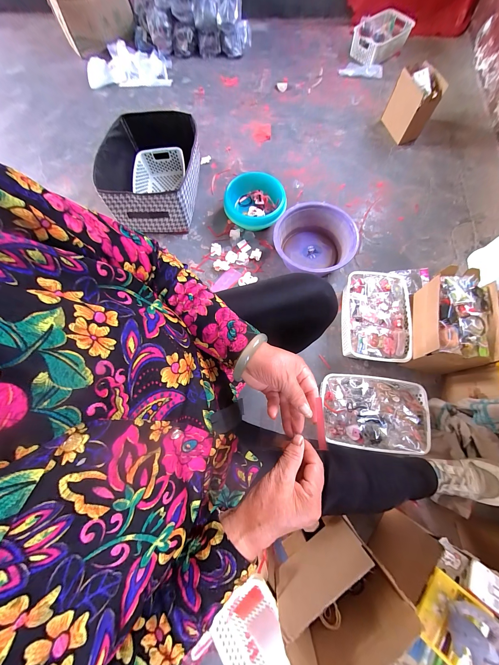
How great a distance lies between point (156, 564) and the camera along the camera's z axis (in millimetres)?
194

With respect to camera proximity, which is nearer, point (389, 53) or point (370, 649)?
point (370, 649)

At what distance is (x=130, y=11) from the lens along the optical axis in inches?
64.15

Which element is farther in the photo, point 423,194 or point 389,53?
point 389,53

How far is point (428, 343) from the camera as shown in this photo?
66.4 cm

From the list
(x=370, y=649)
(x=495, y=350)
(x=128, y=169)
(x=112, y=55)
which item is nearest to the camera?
(x=370, y=649)

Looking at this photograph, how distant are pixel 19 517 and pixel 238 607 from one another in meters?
0.602

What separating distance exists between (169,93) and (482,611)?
2.298m

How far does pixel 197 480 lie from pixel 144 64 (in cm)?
237.1

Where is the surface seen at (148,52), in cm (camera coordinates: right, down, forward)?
(-67.9, -188.4, 157.3)

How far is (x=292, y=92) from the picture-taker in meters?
1.357

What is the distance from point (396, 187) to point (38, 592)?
4.517 ft

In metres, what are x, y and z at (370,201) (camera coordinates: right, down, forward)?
(0.507, -0.549, 0.981)

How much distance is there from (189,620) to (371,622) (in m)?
0.424

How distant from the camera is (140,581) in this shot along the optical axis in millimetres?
179

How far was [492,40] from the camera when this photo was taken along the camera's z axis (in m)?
1.107

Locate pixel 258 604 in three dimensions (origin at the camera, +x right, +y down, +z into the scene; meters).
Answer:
(0.018, 0.558, 0.480)

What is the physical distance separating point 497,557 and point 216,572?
736 millimetres

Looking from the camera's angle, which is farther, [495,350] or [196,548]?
[495,350]

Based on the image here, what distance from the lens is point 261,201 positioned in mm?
956

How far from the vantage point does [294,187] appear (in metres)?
1.046

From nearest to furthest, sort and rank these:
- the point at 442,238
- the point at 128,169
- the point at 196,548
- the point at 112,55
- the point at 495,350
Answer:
the point at 196,548, the point at 495,350, the point at 442,238, the point at 128,169, the point at 112,55

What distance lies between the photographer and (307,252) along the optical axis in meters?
0.935
